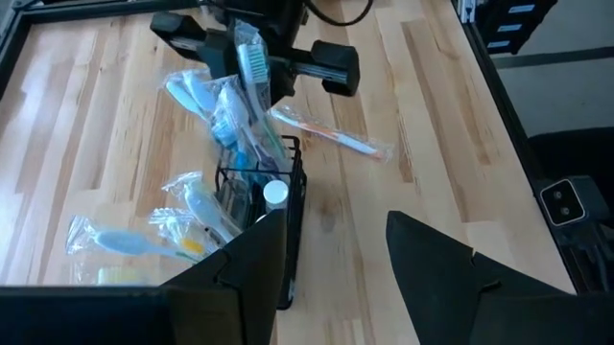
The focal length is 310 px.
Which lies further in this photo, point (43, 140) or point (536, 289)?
point (43, 140)

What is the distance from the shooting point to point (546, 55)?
1.510 metres

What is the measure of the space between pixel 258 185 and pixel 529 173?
329 millimetres

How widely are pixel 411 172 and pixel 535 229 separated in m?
0.152

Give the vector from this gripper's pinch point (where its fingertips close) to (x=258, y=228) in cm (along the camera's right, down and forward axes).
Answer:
(-2.4, -0.4, -2.1)

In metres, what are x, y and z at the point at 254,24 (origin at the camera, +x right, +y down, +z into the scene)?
(-0.043, -0.119, 0.245)

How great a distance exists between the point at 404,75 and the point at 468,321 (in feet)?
1.454

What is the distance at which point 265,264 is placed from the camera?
75mm

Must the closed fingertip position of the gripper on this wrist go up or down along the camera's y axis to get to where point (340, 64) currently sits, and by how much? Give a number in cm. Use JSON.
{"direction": "up", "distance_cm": 10.8}

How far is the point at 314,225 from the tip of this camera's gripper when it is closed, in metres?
0.260

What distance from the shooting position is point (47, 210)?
1.285 feet

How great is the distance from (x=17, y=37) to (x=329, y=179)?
0.579m

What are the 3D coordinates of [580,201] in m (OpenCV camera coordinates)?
(0.275, 0.027, 0.311)

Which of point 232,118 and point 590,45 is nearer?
point 232,118

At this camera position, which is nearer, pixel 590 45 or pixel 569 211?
pixel 569 211

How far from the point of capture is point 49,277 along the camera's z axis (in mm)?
356

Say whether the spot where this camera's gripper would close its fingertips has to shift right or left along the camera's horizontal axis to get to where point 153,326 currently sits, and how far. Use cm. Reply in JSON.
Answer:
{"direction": "left", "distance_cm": 2.8}

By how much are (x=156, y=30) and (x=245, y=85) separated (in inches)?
3.77

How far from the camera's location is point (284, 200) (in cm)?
27.9

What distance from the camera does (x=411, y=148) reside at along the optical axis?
0.403m

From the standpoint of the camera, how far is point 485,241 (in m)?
0.349

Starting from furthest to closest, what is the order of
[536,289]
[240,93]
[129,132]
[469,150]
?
[129,132] > [469,150] > [240,93] > [536,289]

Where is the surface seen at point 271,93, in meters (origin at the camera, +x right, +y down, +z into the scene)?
(-0.033, -0.072, 0.274)

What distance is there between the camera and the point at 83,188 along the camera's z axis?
0.403 metres

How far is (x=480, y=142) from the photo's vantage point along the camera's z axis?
40.2 centimetres

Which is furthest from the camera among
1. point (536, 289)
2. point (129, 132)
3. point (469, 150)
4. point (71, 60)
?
point (71, 60)

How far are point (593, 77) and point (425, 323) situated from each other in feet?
6.395
